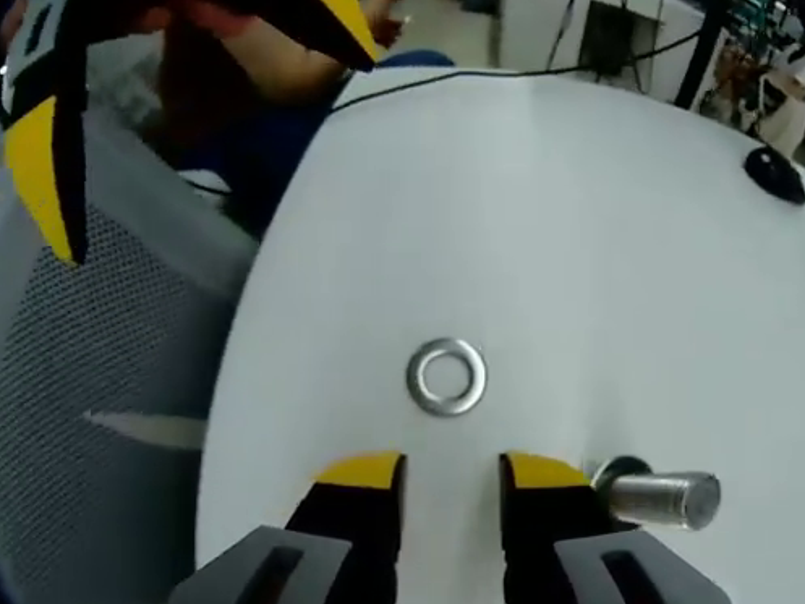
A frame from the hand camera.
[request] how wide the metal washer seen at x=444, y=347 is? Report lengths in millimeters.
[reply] 36 mm
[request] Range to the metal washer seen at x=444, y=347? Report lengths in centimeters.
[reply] 16.2 cm
